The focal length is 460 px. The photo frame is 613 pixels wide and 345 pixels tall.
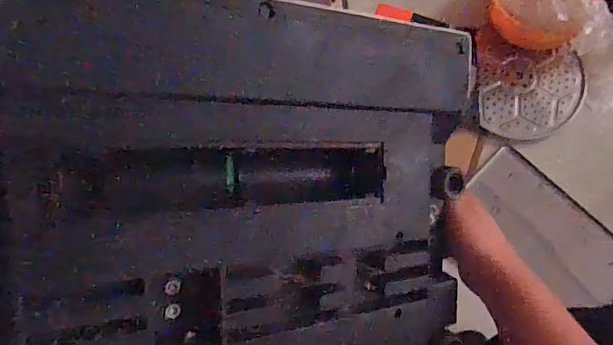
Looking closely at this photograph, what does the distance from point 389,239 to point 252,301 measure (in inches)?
4.30

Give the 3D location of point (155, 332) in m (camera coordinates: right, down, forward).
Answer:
(-0.089, 0.097, 0.284)

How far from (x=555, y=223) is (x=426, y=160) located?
1.829 ft

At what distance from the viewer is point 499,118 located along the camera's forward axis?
813 millimetres

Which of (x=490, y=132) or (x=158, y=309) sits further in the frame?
(x=490, y=132)

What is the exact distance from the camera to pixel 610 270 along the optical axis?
0.712 m

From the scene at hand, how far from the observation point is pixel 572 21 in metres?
0.738

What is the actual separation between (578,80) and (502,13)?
0.189 meters

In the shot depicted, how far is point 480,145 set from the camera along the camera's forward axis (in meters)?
0.812

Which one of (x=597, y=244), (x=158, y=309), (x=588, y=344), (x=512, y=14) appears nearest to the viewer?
(x=158, y=309)

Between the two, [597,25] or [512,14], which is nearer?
[597,25]

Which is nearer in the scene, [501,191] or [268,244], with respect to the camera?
[268,244]

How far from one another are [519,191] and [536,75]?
0.226m

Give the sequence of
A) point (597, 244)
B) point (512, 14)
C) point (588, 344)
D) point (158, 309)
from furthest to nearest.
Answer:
point (512, 14)
point (597, 244)
point (588, 344)
point (158, 309)

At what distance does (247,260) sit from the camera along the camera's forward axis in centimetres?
31.4

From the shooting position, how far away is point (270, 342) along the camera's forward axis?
0.308 meters

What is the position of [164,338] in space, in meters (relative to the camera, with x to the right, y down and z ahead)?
(-0.084, 0.101, 0.284)

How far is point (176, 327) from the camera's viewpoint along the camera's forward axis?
0.289 meters

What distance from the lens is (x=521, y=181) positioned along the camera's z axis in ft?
2.582

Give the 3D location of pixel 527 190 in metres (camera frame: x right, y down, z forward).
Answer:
(0.399, 0.032, 0.784)

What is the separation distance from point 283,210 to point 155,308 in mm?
101

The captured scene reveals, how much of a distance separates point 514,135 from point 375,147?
1.907ft

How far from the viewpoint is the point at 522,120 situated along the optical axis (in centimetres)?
80.5
